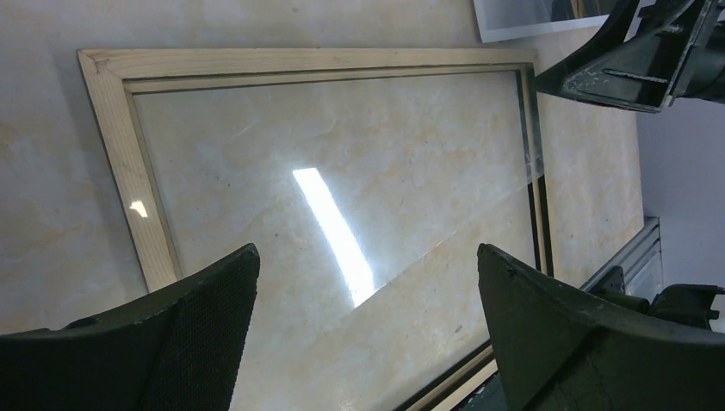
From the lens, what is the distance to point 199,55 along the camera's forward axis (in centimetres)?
21.8

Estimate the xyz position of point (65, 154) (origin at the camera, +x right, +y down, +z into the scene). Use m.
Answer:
(-0.157, -0.027, 0.197)

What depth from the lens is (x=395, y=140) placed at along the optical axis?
1.087 ft

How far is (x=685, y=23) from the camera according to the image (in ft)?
0.921

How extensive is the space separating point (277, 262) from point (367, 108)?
0.473ft

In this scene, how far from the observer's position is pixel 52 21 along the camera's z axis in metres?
0.193

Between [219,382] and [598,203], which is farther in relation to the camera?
[598,203]

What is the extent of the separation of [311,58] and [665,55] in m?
0.282

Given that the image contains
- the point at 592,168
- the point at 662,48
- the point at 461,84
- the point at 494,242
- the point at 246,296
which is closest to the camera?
the point at 246,296

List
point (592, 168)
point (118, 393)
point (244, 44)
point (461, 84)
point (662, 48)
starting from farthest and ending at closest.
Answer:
point (592, 168) → point (461, 84) → point (662, 48) → point (244, 44) → point (118, 393)

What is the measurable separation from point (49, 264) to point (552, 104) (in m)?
0.536

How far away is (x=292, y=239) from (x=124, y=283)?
107mm

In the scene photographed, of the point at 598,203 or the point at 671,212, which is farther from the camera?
the point at 671,212

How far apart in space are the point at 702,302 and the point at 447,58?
45.1 centimetres

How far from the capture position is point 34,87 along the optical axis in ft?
0.621

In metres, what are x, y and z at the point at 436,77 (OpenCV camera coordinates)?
(0.072, -0.124, 0.359)

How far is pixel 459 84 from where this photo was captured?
1.238 feet

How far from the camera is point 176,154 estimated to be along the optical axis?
0.228 meters

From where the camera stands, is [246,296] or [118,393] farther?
[246,296]

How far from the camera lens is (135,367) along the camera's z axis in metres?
0.070

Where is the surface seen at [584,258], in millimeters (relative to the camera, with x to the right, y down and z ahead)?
(339, 80, 559)

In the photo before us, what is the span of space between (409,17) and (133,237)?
28.4 cm

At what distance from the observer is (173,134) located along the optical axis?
227 millimetres
